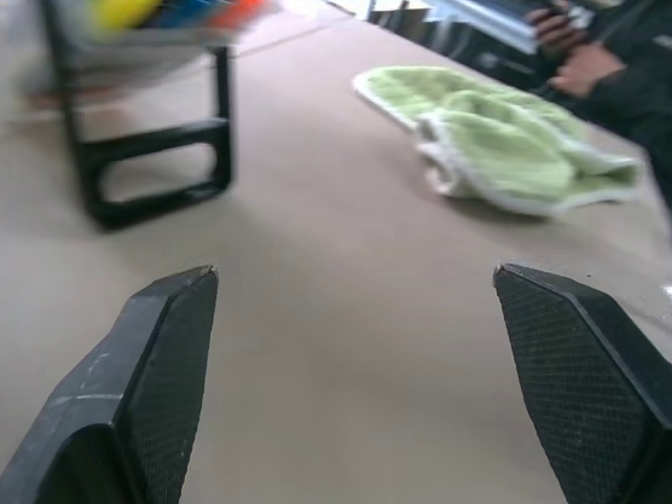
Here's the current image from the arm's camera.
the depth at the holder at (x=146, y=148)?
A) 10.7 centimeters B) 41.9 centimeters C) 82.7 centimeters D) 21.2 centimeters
D
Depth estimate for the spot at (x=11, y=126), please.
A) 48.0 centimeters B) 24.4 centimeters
B
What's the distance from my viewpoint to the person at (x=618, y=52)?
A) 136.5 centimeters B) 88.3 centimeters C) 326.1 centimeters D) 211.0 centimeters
B
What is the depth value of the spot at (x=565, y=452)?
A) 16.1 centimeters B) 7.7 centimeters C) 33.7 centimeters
B
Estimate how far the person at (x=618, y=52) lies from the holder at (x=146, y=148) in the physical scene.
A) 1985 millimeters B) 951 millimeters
B
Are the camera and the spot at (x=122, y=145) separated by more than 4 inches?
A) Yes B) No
A
